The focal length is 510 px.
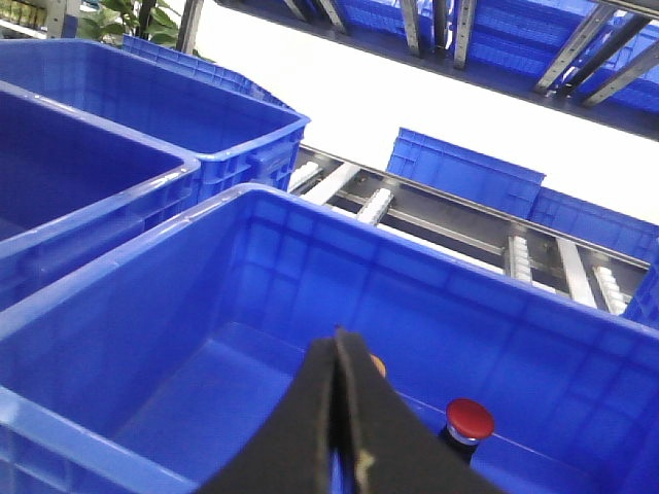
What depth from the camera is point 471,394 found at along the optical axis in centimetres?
49.3

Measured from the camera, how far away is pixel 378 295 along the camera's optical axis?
1.590 ft

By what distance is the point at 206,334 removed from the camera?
19.89 inches

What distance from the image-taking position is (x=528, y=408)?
0.480m

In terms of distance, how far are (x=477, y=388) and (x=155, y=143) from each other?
0.396 m

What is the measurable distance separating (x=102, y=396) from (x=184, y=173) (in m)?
0.205

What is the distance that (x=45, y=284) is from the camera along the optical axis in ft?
1.099

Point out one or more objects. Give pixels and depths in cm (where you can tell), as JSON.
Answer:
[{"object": "box", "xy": [310, 272], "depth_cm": 49.8}, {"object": "red button", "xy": [471, 420], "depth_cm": 40.9}, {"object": "roller track", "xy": [443, 216], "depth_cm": 113.5}, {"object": "orange-yellow button", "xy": [378, 364]}]

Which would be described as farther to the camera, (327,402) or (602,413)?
(602,413)

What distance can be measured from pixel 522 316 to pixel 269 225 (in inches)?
9.72

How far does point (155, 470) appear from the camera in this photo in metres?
0.203

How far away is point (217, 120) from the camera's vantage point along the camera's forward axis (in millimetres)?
825

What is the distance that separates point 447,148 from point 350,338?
56.28 inches

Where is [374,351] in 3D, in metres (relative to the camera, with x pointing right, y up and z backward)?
(0.048, -0.116, -0.508)

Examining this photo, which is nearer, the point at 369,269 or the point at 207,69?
the point at 369,269

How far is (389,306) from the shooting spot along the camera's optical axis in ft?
1.591

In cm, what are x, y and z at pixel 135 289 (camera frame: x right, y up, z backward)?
(-12.9, -3.7, -34.4)

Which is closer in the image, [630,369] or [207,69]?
[630,369]
